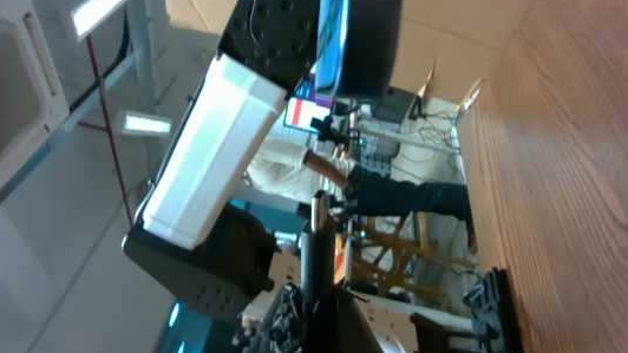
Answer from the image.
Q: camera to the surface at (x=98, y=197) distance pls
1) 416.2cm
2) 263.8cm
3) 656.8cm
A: 1)
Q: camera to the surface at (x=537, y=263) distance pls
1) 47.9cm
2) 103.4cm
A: 1)
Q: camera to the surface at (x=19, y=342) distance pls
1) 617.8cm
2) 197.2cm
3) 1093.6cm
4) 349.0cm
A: 4)
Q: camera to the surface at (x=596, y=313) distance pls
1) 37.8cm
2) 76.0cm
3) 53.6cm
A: 1)
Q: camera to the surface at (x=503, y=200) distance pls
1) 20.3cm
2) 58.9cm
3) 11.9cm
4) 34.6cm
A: 2)
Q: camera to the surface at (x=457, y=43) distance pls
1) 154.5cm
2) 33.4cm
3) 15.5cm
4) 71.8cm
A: 4)
